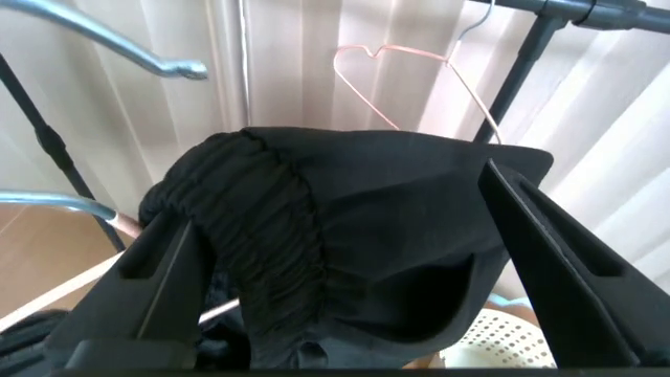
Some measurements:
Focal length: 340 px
(1) Where along the depth axis is point (445,117), counting from the camera?
Solution: 77.1 centimetres
(2) is point (367,15) more distant from the lens than point (181,87)
True or false?
Solution: false
(3) what depth is point (221,16) at
Solution: 67.1 centimetres
(4) What's the camera's distance to point (380,70)?
Solution: 71.1 centimetres
(5) Please report the distance between the lens and point (190,78).
Solution: 78.6 centimetres
(6) What's the z-distance of point (637,118) from the camera?
Solution: 68.2 centimetres
